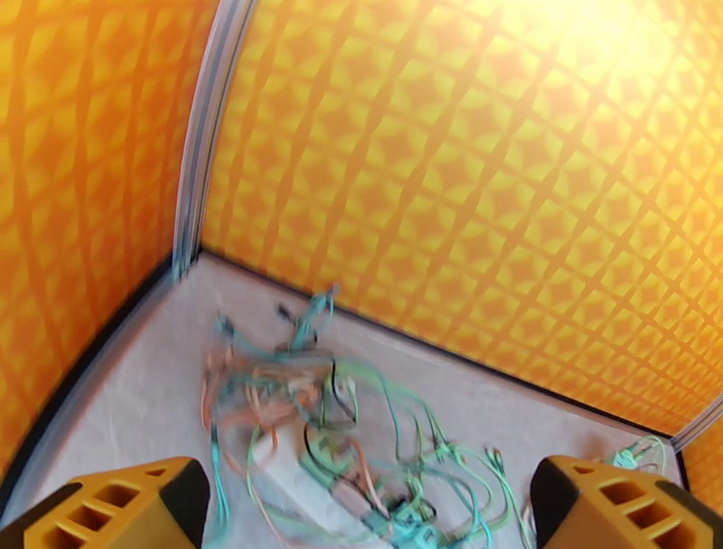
Q: If the strip near column 294, row 464 were picked up and set down at the teal plug near column 407, row 522, which way would it have moved across the image: left or right?
A: right
Q: If the gripper travels 20 centimetres the way it's pointing, do its fingertips pass the point level with the teal plug near column 407, row 522? Return a boolean.
A: true
